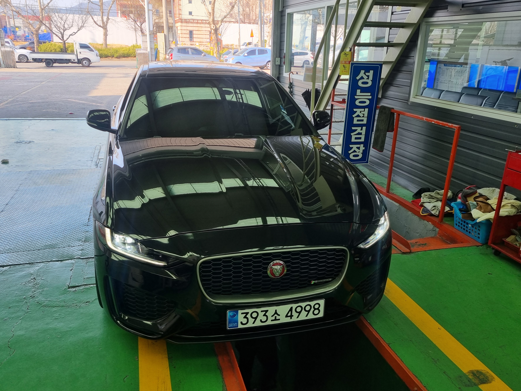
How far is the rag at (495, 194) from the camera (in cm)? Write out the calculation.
Edges: (477, 189), (515, 198)
Actual size ≈ 35.7 cm
Apparent size = √((515 - 477)² + (198 - 189)²) = 39 px
Focal length ≈ 440 px
Depth = focal length × actual size / apparent size = 440 × 35.7 / 39 = 402.8 cm
